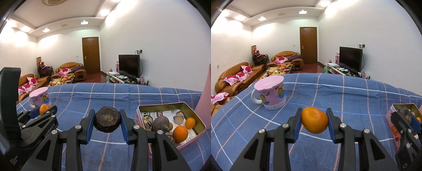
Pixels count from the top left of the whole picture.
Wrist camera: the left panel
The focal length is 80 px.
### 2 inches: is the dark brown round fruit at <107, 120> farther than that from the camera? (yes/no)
Yes

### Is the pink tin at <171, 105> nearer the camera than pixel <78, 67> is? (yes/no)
Yes

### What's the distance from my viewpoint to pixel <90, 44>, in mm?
Pixel <90, 44> sits about 3755 millimetres away.

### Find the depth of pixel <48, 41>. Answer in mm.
Roughly 2870 millimetres from the viewpoint.

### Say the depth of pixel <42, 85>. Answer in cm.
216.2 centimetres from the camera.

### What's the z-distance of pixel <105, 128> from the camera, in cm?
That's 9.2 centimetres.

